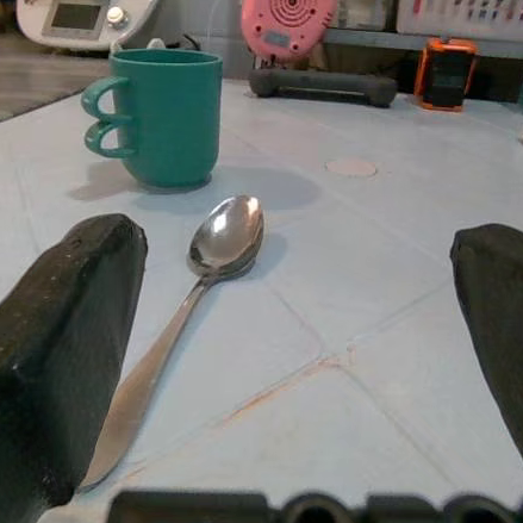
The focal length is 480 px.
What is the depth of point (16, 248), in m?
0.277
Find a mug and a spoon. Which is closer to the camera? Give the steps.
Mug: at (167, 89), depth ≈ 32.6 cm
Spoon: at (225, 247), depth ≈ 26.9 cm
Depths: 26.9 < 32.6
Answer: spoon
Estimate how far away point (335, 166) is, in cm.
43.4
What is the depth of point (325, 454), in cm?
16.7
